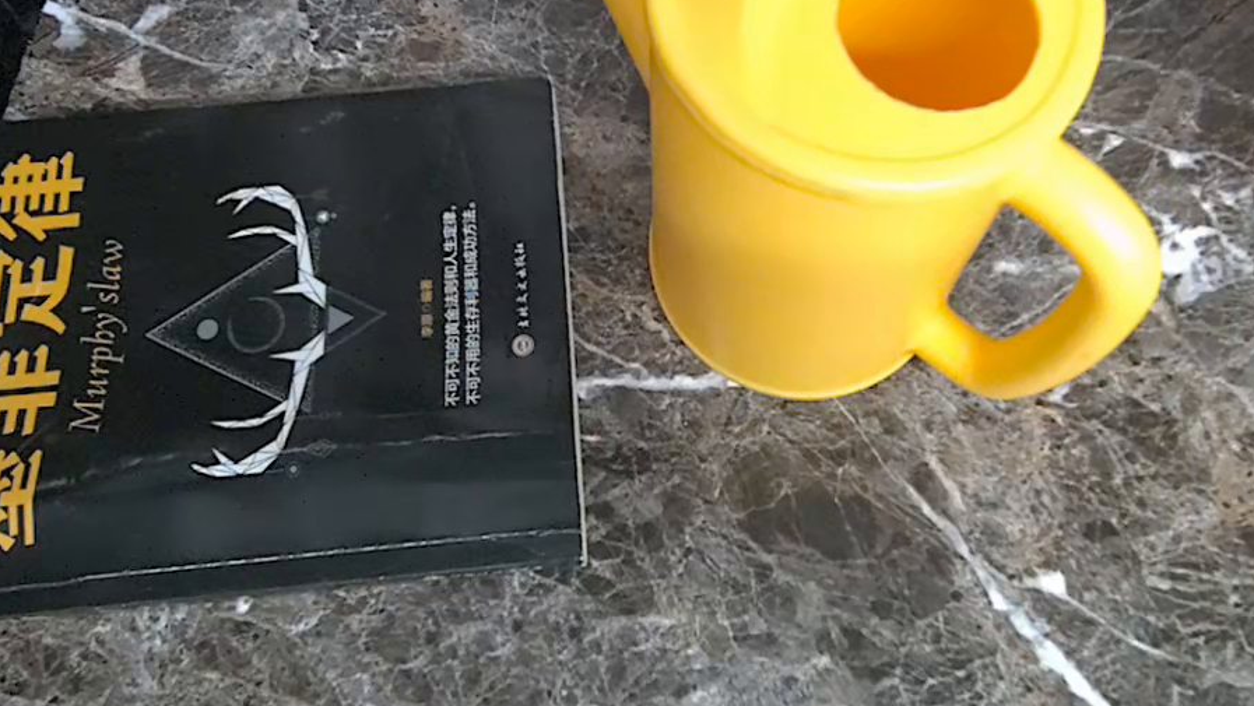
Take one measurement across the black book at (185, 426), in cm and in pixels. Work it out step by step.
Actual span ≈ 14.5 cm
Edges: (160, 113), (199, 596)
Span in the image = √((199 − 160)² + (596 − 113)²) = 485 px
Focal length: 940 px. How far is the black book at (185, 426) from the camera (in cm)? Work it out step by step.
Depth = focal length × actual span ÷ span in the image = 940 × 14.5 ÷ 485 = 28.1 cm
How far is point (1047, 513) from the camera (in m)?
0.27
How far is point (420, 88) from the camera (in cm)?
30.7
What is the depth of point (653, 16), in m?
0.19
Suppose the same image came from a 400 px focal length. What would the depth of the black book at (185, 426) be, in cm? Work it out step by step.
Depth = focal length × actual span ÷ span in the image = 400 × 14.5 ÷ 485 = 12.0 cm
